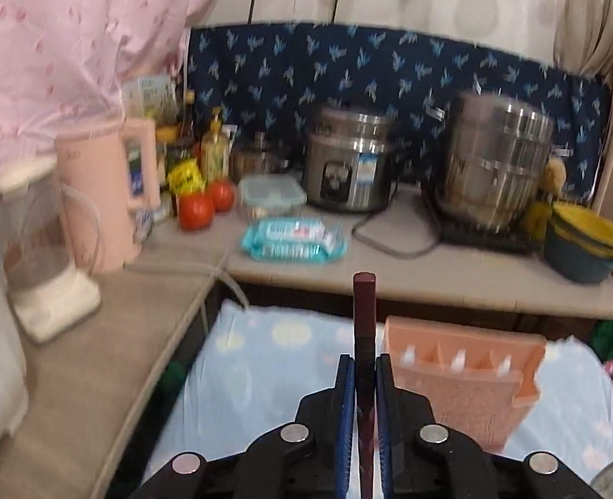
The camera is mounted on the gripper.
Does the spot at pixel [76, 235] appear deeper in the image than the spot at pixel [347, 40]? no
Does the spot at pixel [144, 123] appear deeper in the image than the spot at pixel [231, 203]? no
Does the spot at pixel [229, 119] appear deeper in the image than the spot at pixel [258, 381]? yes
What's the distance to the spot at pixel [597, 368] from the camera position? around 46.0 cm
